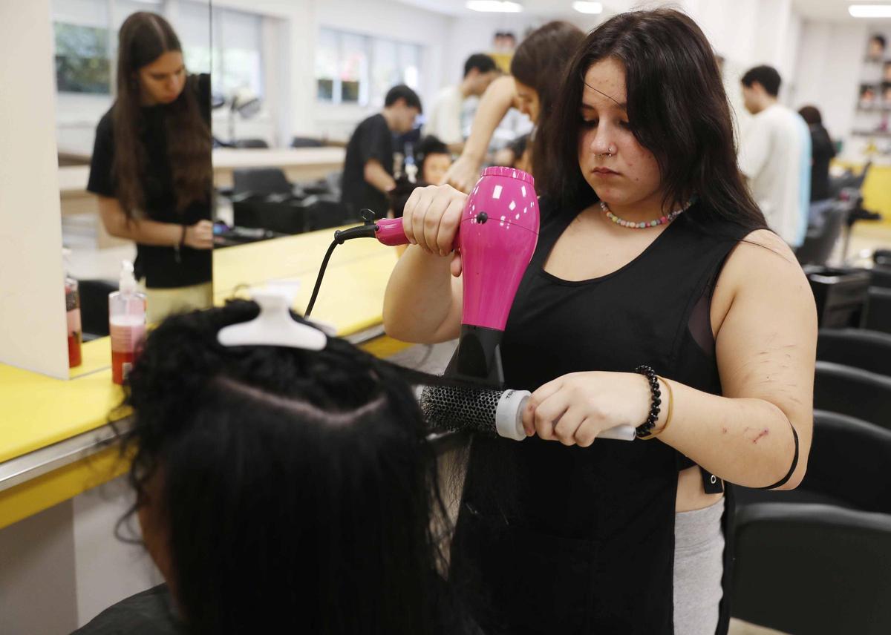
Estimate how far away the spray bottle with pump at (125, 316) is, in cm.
142.7
